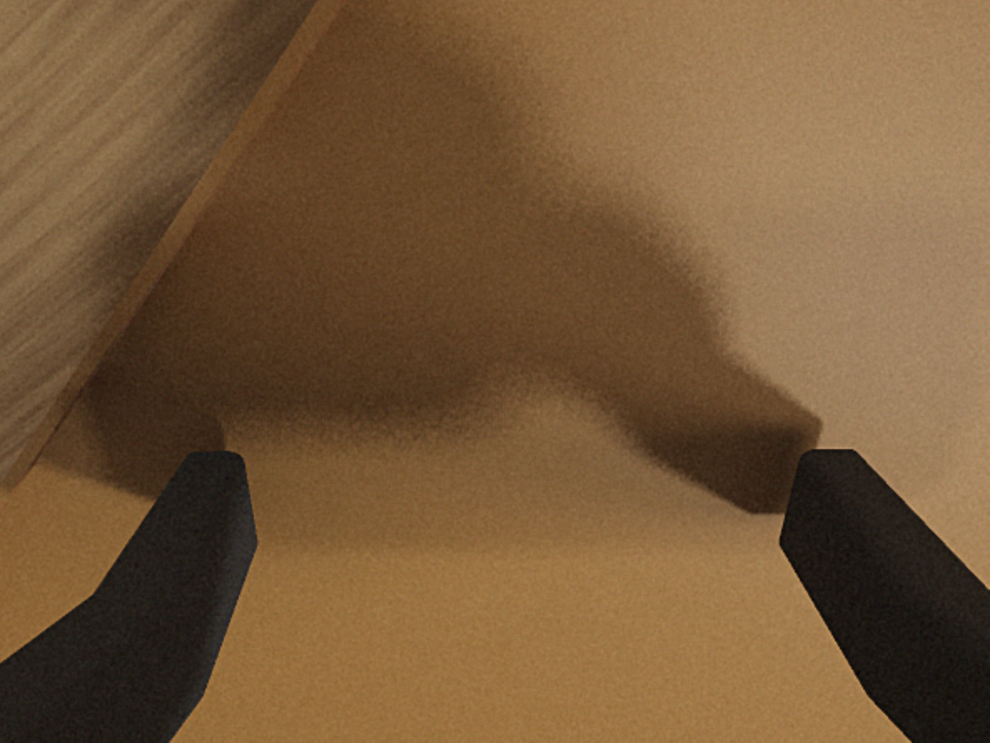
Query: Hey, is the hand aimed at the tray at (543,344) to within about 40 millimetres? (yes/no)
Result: yes
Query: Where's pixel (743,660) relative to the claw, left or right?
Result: right
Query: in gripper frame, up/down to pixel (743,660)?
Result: down 45 millimetres
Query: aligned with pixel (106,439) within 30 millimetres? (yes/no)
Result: no
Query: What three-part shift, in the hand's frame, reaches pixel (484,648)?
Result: left 5 millimetres, then down 42 millimetres, then forward 7 millimetres
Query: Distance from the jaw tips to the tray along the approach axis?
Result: around 5 millimetres
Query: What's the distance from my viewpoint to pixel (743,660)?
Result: around 143 millimetres
